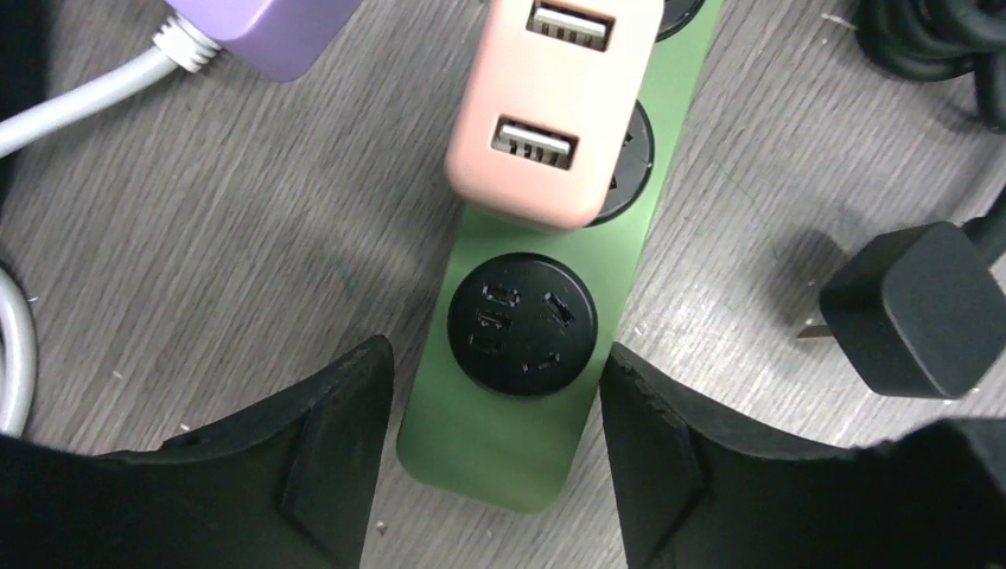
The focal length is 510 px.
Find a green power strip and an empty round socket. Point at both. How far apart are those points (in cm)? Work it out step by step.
Green power strip: at (510, 462), depth ≈ 12.9 cm
Empty round socket: at (522, 323), depth ≈ 12.3 cm
Difference in the image plane ≈ 3.6 cm
Depth difference = 12.9 - 12.3 = 0.6 cm
Total distance = sqrt(difference in the image plane^2 + depth difference^2) = sqrt(3.6^2 + 0.6^2) = 3.6 cm
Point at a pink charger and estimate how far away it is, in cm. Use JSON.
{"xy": [558, 107], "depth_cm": 7.4}
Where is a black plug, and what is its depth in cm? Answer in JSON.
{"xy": [914, 308], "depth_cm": 11.1}
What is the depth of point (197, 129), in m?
0.153
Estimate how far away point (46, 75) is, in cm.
15.3
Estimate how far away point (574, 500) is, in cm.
15.9
